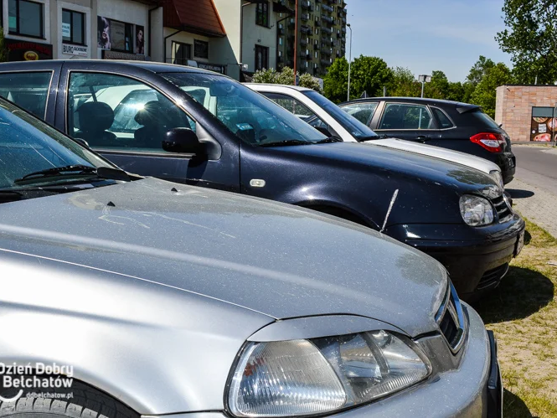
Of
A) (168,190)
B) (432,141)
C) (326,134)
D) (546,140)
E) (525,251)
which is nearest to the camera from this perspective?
(168,190)

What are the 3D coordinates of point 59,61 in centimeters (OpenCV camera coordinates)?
(-160, -108, 494)

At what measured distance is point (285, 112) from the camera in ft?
17.4

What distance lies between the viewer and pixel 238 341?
1596mm

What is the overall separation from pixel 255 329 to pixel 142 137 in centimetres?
317

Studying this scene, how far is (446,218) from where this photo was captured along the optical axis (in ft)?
13.8

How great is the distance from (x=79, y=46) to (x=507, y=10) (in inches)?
2107

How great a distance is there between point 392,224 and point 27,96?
2.75 meters

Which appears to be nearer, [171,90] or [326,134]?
[171,90]

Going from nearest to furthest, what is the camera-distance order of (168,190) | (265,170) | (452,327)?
(452,327) → (168,190) → (265,170)

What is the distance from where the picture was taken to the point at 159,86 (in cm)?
454

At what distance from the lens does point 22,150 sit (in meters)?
2.68

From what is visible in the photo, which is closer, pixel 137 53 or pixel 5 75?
pixel 5 75

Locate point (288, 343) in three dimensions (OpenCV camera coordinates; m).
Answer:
(0.02, 0.33, 1.64)

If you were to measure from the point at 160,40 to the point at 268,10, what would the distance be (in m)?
15.3

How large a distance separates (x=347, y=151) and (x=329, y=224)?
6.66ft

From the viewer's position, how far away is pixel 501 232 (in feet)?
14.8

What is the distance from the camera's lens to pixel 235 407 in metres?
1.56

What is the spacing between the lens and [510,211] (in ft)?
16.7

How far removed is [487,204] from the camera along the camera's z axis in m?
4.58

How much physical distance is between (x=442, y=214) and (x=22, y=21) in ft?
92.3

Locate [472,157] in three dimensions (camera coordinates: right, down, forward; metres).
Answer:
(2.43, -0.65, 8.37)

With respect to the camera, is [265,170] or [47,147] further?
[265,170]
